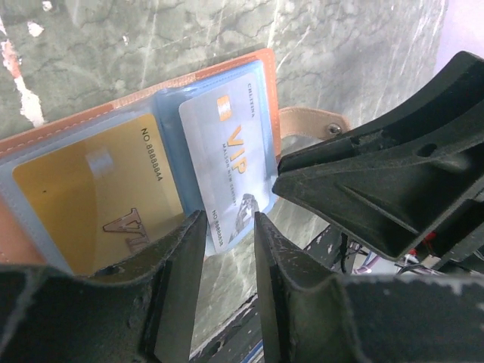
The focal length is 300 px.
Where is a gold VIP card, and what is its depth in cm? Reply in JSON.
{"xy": [101, 193], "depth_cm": 11.4}
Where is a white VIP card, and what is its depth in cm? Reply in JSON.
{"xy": [221, 120], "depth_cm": 14.1}
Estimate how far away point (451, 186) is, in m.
0.138
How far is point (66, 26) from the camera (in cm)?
10.0
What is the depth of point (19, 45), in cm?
9.2
